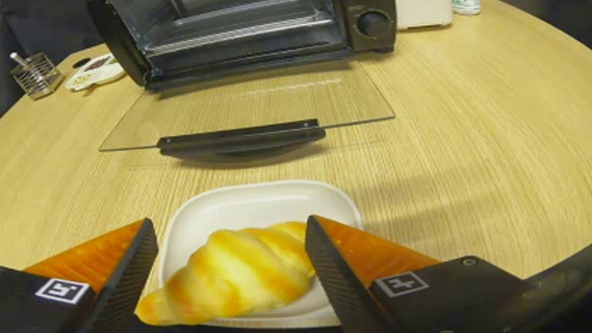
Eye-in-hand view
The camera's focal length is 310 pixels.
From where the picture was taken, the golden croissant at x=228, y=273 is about 0.16 m away.
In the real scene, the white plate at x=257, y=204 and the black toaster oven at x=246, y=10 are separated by 0.36 m, point to point.
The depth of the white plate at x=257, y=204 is 0.24 m.
